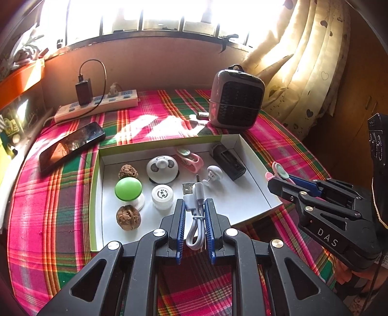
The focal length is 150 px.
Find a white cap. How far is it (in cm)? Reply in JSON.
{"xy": [162, 194], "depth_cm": 17.5}
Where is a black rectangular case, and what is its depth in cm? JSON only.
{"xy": [229, 162], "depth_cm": 22.7}
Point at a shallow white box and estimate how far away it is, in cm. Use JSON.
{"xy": [256, 184], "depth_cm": 23.1}
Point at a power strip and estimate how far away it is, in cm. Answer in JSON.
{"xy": [115, 103], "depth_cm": 32.8}
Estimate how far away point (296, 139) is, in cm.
38.4
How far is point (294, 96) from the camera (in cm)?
56.7
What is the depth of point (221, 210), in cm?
19.3
